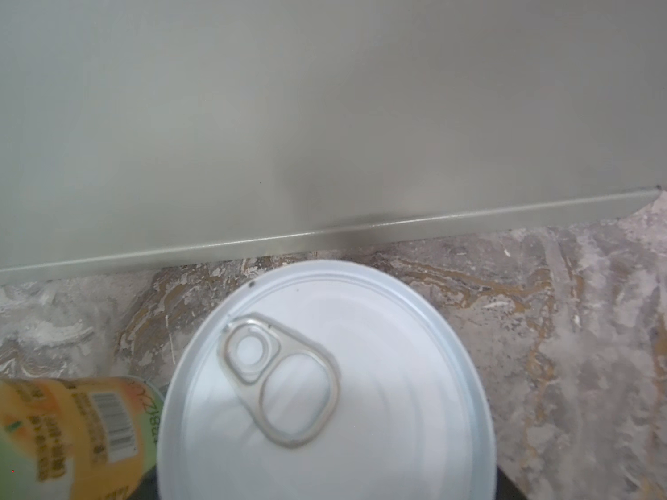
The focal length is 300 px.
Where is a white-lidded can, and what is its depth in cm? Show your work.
Pixel: (327, 419)
Edge pixels: (166, 397), (485, 397)
Span in pixels = 485 − 166 = 319 px
Actual span ≈ 7.3 cm
Depth = focal length × actual span ÷ span in pixels = 300 × 7.3 ÷ 319 = 6.9 cm
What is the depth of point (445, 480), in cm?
6.2
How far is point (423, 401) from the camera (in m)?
0.068
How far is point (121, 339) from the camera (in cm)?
16.7
